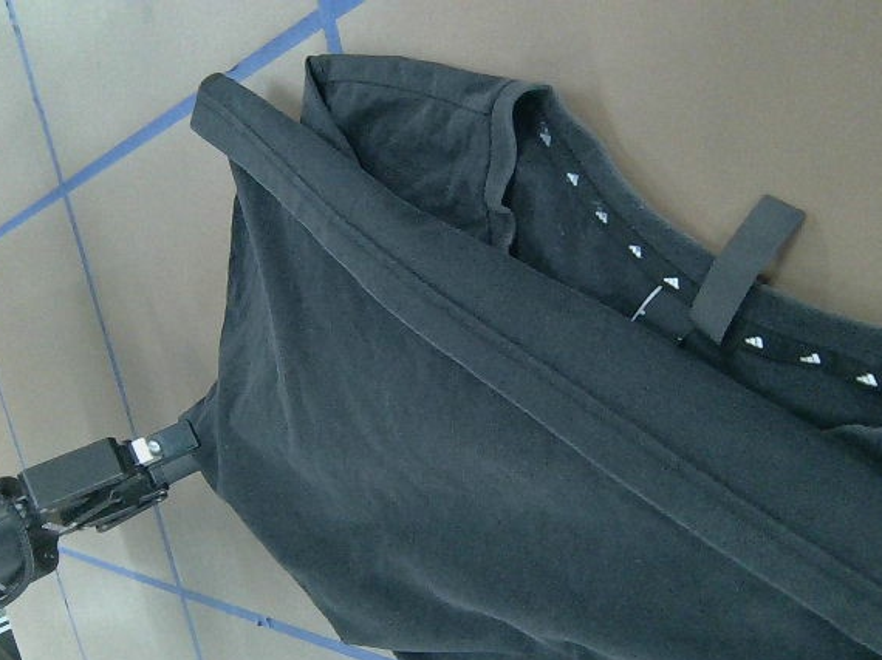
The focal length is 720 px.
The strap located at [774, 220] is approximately 1.4 cm in width.
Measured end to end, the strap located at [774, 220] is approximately 5.2 cm.
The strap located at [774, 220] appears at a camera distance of 24.7 cm.
